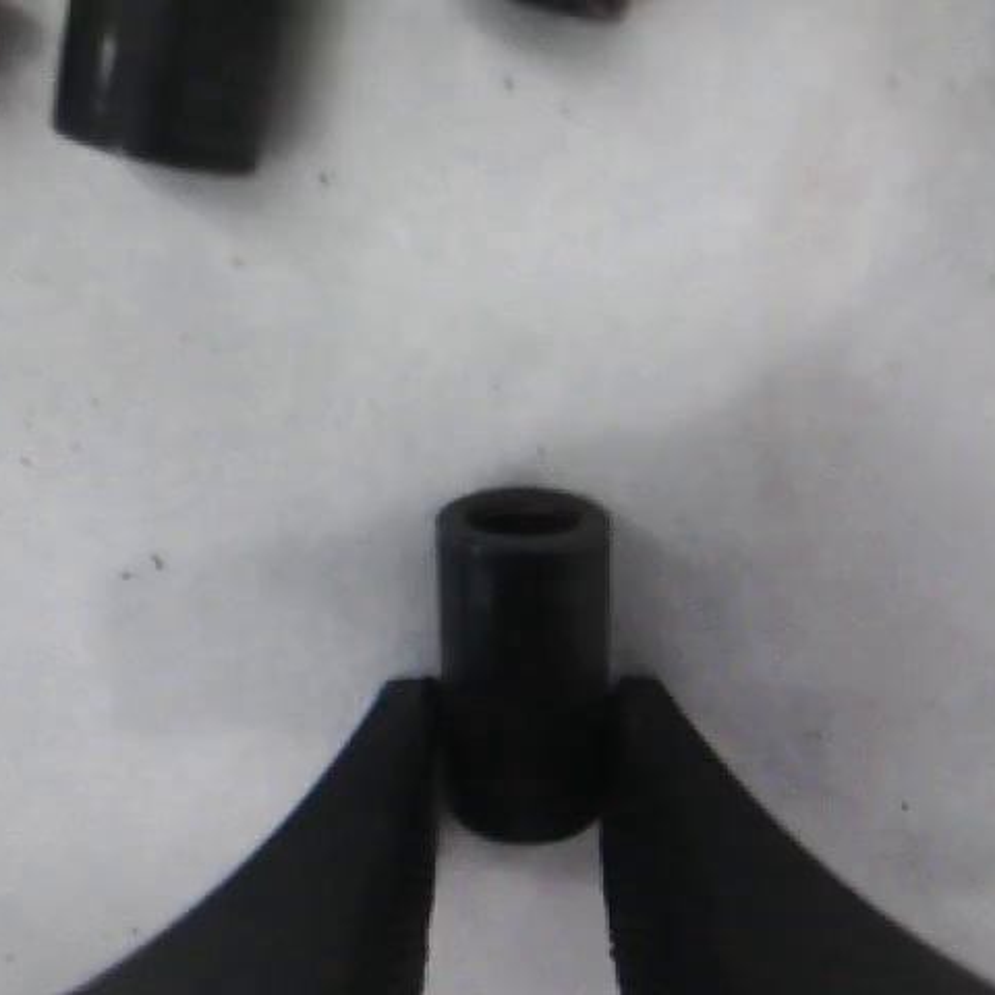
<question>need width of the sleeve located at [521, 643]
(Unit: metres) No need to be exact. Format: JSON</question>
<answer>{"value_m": 0.02}</answer>
